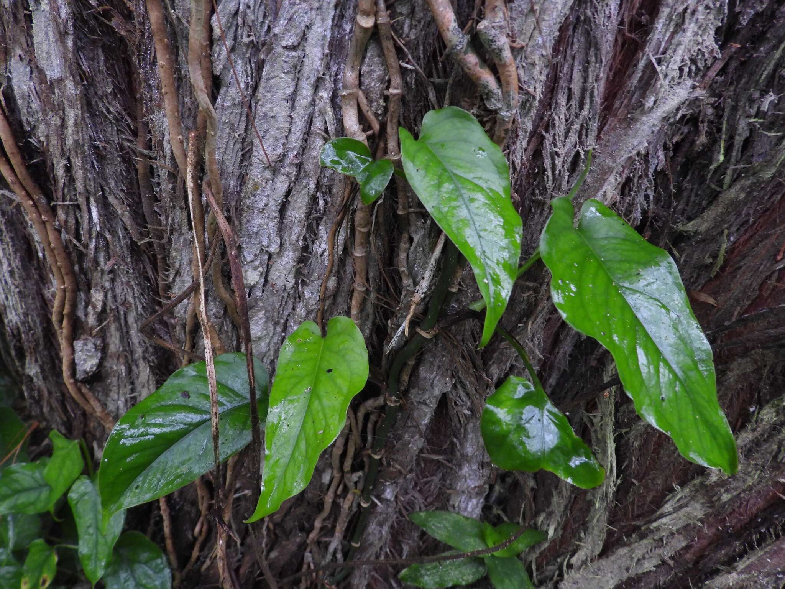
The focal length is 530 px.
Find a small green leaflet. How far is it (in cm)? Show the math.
Location: (638, 325)
Edges: (560, 198), (732, 471)
Size in the image = √((732 - 560)² + (471 - 198)²) = 323 px
Real size ≈ 13.0 cm
Distance from the camera = focal length × real size / size in the image = 530 × 13.0 / 323 = 21.3 cm
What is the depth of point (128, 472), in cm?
23.7
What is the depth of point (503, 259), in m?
0.190
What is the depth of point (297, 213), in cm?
26.2
